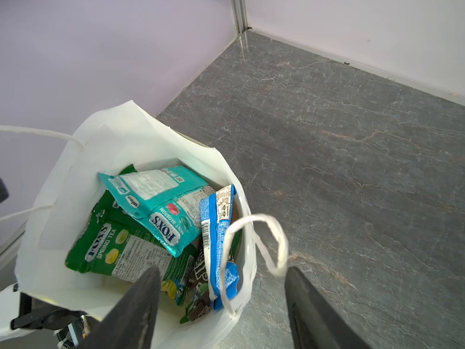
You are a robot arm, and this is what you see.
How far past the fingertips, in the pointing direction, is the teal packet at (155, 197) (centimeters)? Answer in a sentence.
It's 12.9 centimetres.
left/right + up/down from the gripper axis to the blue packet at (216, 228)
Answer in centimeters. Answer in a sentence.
In the gripper frame, pointing the fingers straight at the blue packet at (216, 228) calls for a shift of 0.5 centimetres left and 6.1 centimetres down.
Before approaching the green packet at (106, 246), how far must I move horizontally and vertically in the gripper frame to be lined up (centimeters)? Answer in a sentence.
Move the gripper 13.5 centimetres left and 9.5 centimetres down.
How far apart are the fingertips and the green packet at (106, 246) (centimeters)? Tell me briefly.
Close to 19.7 centimetres.
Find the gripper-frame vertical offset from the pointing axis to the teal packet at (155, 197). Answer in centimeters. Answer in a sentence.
For the arm to point straight at the teal packet at (155, 197), its up/down shift in the tool frame is 4.5 centimetres down.
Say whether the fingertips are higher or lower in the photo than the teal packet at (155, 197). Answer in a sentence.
In the photo, the fingertips appear lower than the teal packet at (155, 197).
